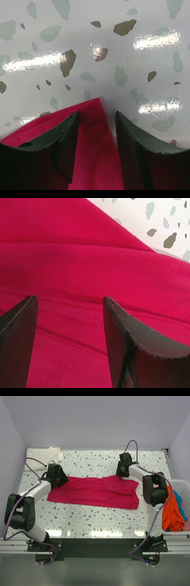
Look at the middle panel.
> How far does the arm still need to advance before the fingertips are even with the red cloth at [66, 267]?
60 millimeters.
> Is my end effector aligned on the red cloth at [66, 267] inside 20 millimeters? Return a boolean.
False
